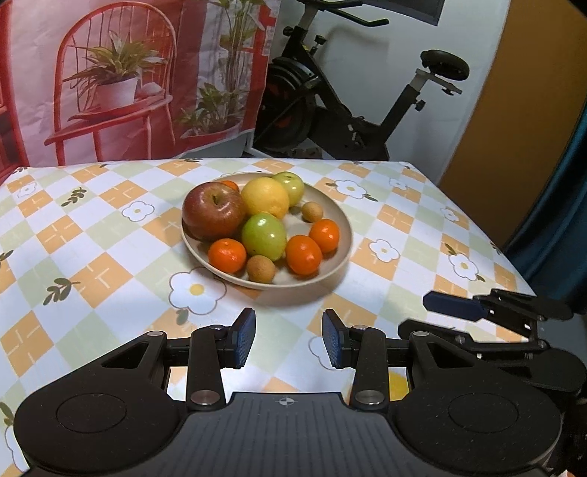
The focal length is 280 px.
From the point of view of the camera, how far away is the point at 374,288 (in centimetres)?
30.1

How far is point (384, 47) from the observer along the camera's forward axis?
1.109m

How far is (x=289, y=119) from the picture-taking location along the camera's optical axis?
1.296 metres

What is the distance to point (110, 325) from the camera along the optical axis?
0.664 feet

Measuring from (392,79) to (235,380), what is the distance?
145.2 cm

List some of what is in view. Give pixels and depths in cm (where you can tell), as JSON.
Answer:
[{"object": "yellow lemon", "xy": [264, 197], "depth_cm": 29.6}, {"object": "big red apple", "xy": [213, 210], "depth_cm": 26.4}, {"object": "green apple", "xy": [263, 235], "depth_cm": 26.8}, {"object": "round beige plate", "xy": [336, 217]}]

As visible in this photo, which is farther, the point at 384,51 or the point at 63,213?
the point at 384,51

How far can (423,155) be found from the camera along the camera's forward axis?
131.9 cm

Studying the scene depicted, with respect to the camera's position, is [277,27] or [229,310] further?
[277,27]

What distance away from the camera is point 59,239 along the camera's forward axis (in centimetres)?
25.2

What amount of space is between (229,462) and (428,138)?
1.512 metres

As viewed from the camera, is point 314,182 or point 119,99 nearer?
point 314,182

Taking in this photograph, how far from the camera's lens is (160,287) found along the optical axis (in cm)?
24.6

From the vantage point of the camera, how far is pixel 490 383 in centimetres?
5.4

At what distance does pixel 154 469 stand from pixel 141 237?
29.9 cm

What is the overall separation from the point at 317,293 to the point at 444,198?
1.314 ft

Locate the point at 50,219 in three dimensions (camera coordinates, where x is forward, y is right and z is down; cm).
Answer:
(27.0, -32.9, -3.1)

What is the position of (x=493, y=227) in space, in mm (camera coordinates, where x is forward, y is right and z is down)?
(750, 658, -43)
